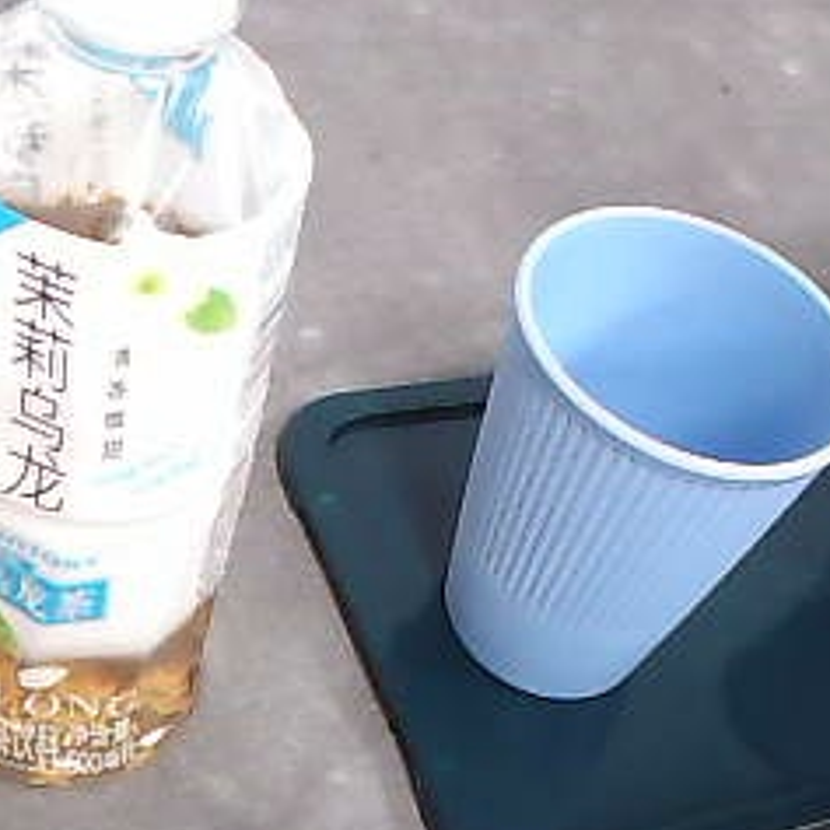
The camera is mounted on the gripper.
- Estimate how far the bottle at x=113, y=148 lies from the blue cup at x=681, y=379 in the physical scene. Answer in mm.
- 195 millimeters
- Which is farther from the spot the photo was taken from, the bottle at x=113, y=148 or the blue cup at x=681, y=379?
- The blue cup
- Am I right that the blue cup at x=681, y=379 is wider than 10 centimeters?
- No
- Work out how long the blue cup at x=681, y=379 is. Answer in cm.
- 11.9 centimeters
